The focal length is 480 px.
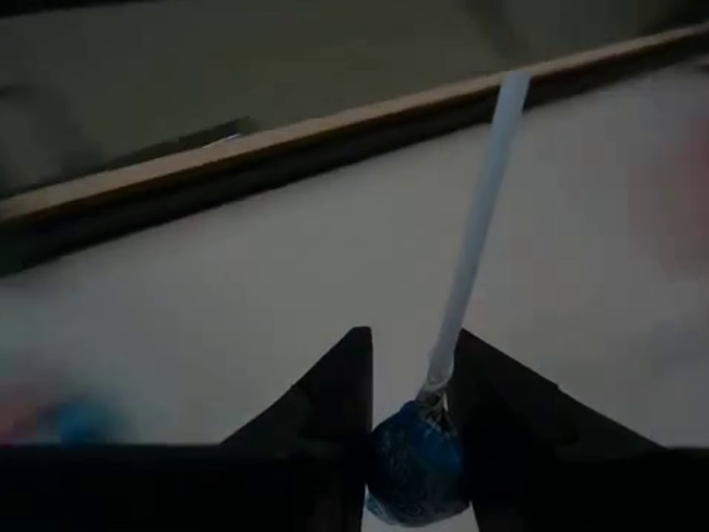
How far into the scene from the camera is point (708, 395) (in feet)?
1.176

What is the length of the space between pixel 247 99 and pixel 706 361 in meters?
1.231

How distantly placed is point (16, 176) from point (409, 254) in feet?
0.754

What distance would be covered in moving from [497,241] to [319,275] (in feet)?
0.454

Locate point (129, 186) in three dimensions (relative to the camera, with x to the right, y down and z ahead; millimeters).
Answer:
(-124, -44, 268)

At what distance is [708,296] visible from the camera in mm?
397

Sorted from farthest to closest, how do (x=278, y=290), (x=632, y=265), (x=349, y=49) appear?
(x=349, y=49)
(x=632, y=265)
(x=278, y=290)

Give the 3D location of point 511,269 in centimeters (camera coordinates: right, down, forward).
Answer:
(11.5, 0.3, 34.4)

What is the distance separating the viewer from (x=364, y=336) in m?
0.100

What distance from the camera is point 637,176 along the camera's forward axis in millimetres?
423

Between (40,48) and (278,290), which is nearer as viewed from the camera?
(278,290)

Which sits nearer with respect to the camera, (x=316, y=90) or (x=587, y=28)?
(x=316, y=90)

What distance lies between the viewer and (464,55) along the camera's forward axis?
163.8 cm

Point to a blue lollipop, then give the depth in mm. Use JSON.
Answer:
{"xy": [415, 466], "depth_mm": 81}

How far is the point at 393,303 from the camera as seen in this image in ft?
1.005

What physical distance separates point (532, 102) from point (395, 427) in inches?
15.59

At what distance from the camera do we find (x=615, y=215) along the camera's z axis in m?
0.396

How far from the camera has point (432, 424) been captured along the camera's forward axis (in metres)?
0.084
